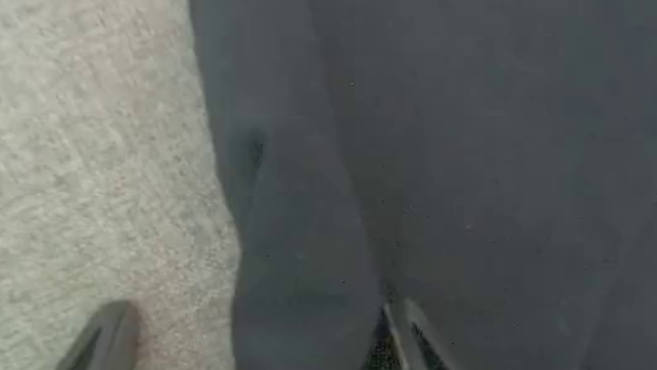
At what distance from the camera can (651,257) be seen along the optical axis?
4.96 inches

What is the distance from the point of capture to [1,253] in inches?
3.83

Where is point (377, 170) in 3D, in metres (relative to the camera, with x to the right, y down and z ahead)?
(0.009, -0.002, 0.118)

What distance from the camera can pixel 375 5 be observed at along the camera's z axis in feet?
0.428

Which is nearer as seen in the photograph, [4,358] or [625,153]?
[4,358]

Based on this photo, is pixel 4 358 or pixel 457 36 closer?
pixel 4 358

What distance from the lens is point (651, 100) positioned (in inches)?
5.31

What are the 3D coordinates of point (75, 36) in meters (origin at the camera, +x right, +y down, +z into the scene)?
(-0.048, -0.028, 0.114)

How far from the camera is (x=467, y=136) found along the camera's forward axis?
4.90 inches

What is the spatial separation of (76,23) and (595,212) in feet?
0.351

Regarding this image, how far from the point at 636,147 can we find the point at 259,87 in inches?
3.11

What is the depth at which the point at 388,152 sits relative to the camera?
12.0 centimetres

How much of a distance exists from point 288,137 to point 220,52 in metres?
0.021

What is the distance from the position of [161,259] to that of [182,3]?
0.052 m

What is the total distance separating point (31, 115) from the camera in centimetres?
10.7

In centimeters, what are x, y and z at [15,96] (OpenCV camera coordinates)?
(-5.7, -1.6, 10.7)

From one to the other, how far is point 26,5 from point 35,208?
41 mm

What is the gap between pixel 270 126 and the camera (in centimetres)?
10.4

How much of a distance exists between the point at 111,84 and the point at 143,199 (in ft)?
0.077

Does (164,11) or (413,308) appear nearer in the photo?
(413,308)

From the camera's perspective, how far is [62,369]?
3.29 inches
